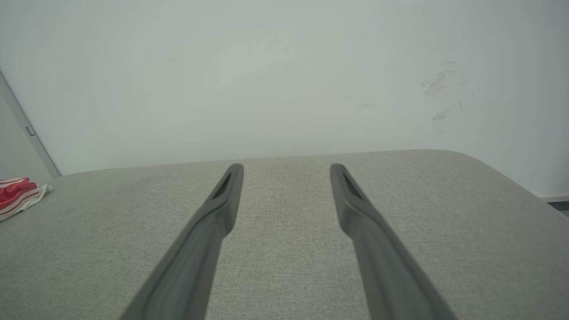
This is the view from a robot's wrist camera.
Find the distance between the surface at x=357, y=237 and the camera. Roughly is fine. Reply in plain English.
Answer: About 8 cm from the camera.
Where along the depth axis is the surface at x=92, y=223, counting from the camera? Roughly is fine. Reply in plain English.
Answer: The depth is 34 cm.
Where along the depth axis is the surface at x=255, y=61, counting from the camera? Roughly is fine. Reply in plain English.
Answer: Roughly 60 cm from the viewpoint.
